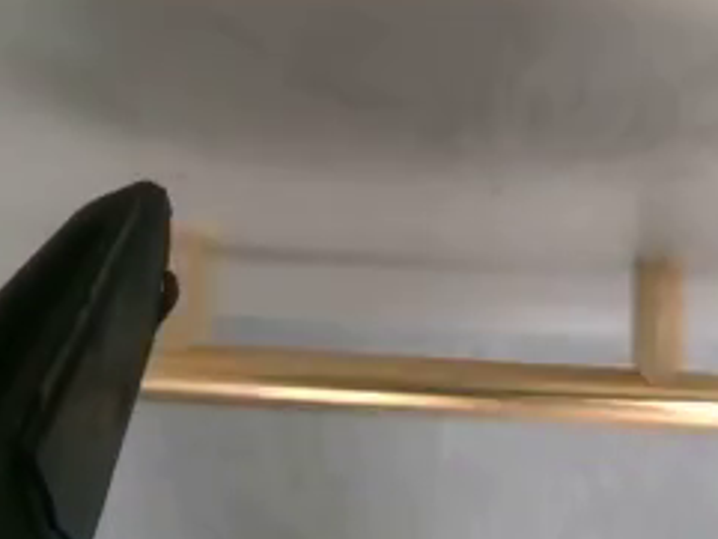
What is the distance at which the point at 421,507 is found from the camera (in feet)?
2.043

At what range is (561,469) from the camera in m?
0.617

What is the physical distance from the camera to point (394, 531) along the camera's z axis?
62.2 cm

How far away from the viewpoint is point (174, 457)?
2.110ft

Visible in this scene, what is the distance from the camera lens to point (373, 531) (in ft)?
2.046

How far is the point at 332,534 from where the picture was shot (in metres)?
0.627

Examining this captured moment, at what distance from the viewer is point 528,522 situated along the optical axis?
0.614m
